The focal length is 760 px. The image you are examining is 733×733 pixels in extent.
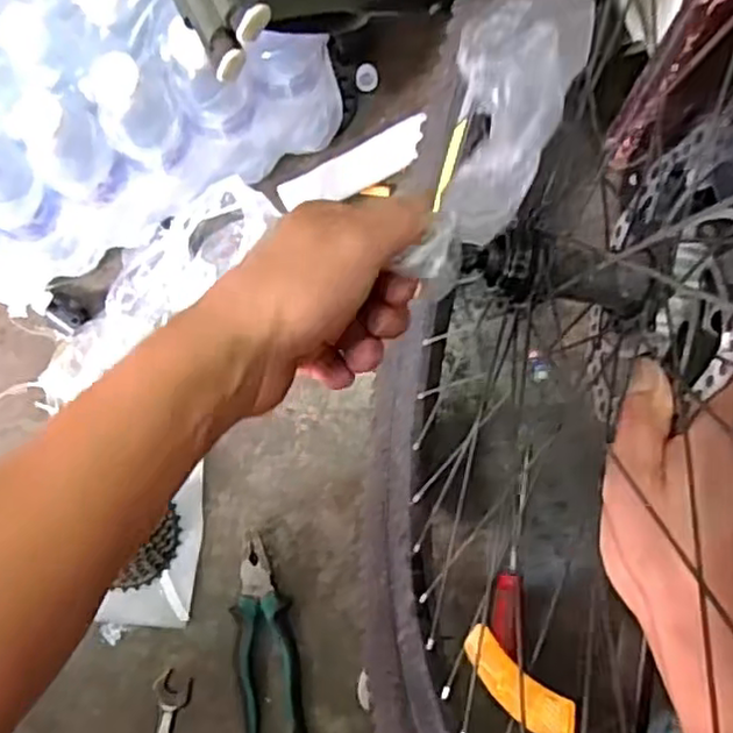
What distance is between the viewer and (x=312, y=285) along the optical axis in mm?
321

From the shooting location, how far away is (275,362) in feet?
1.068

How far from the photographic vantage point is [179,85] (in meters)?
0.581

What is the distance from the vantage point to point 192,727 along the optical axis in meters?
0.659

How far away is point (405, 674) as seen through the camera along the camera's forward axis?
0.494m

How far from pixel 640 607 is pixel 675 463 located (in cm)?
6.9

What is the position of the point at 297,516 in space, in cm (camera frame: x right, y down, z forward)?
(-6.6, 14.2, 69.7)

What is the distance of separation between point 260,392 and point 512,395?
0.427 m

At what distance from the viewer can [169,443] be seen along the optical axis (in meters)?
0.294

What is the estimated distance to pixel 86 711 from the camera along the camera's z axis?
0.656m

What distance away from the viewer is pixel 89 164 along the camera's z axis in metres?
0.588

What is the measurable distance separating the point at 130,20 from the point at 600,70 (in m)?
0.419

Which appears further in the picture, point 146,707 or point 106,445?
point 146,707

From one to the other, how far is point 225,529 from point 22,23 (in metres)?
0.435

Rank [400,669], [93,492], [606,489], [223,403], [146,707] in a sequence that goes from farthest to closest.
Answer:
[146,707], [400,669], [606,489], [223,403], [93,492]

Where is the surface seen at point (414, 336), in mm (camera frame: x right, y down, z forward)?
(38, -21, 654)

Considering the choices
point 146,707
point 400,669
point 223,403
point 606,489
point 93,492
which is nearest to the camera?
point 93,492

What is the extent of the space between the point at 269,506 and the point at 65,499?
44.4 centimetres

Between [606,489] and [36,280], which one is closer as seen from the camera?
[606,489]

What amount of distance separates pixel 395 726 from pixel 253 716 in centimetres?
23.0

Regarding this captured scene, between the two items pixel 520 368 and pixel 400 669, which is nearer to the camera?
pixel 400 669

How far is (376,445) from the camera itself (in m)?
0.668

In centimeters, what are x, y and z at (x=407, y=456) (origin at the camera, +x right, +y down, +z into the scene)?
(3.2, 7.6, 62.4)
